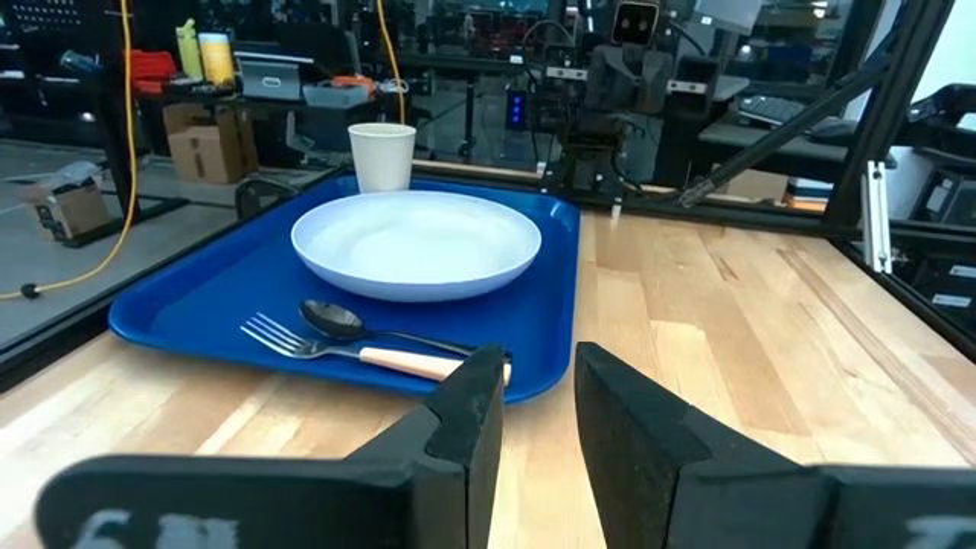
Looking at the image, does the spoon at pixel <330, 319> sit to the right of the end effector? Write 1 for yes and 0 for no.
0
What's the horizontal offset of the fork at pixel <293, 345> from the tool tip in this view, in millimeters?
That's 163 mm to the left.
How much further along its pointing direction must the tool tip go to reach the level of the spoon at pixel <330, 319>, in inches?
I'd say 9.8 in.
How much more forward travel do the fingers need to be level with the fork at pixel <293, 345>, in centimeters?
Estimated 23.9 cm.
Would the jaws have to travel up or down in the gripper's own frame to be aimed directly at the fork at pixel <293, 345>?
In the gripper's own frame, the vertical direction toward the fork at pixel <293, 345> is down.
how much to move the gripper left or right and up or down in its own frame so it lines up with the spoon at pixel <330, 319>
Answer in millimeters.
Shift 136 mm to the left and 103 mm down.
